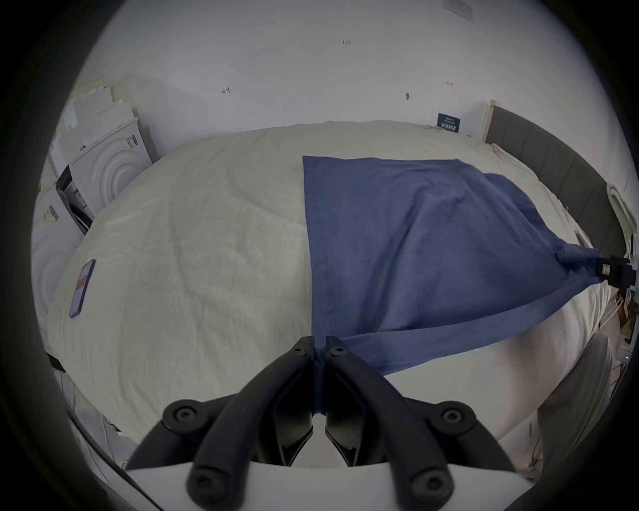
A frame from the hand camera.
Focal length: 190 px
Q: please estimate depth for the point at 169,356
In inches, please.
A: It's 6.0 in away.
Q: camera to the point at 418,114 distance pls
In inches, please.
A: The depth is 31.0 in.
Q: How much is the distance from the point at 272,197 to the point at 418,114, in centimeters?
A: 106.9 cm
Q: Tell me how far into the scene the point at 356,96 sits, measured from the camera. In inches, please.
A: Its depth is about 29.3 in.
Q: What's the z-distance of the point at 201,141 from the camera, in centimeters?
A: The point at 201,141 sits about 78.4 cm away.
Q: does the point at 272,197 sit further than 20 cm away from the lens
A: Yes.
